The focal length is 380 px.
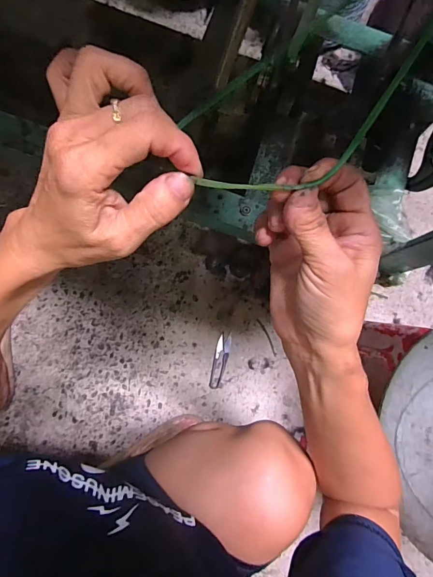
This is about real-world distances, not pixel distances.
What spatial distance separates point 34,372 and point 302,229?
0.598m

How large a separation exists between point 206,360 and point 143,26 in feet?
2.184

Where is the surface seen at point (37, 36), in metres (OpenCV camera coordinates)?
(-0.358, -0.507, 0.763)

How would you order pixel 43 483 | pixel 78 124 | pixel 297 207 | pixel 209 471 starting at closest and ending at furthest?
pixel 78 124 < pixel 297 207 < pixel 43 483 < pixel 209 471

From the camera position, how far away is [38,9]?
74.9cm

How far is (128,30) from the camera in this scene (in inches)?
29.92

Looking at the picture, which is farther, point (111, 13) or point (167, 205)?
point (111, 13)

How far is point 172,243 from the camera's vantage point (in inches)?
27.84

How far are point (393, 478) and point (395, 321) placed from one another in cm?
45.8

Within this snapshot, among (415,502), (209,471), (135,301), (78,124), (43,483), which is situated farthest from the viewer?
(135,301)

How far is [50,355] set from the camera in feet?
2.171

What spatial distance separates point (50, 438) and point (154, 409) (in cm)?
18.0

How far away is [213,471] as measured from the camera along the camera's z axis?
340mm

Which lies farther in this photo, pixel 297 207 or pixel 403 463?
pixel 403 463

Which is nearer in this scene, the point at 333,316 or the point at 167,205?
the point at 167,205

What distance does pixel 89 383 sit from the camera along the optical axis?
2.179ft

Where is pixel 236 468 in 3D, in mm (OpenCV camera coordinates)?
(18, 159, 335)

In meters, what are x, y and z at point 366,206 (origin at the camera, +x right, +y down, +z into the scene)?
(0.089, -0.048, 0.225)

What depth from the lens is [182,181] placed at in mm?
197

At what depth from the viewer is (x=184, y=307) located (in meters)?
0.697

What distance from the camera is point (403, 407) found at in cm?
43.4

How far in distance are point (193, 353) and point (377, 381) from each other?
0.307 metres

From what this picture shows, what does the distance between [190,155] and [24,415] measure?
0.620 m
